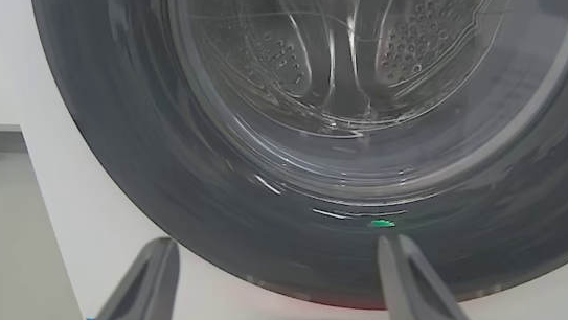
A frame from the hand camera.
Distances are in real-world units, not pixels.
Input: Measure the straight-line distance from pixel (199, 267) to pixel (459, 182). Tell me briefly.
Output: Around 0.261 m, point to point.
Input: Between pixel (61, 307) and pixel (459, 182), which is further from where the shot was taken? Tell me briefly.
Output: Pixel (61, 307) sits farther back.
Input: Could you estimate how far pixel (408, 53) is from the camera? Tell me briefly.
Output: 0.444 m.
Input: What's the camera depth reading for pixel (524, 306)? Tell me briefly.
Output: 0.521 m or so.
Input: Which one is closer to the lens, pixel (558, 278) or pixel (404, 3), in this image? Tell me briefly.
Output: That's pixel (404, 3).
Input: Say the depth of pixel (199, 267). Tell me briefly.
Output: Approximately 0.510 m.
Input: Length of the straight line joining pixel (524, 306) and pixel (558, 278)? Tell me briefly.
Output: 0.045 m
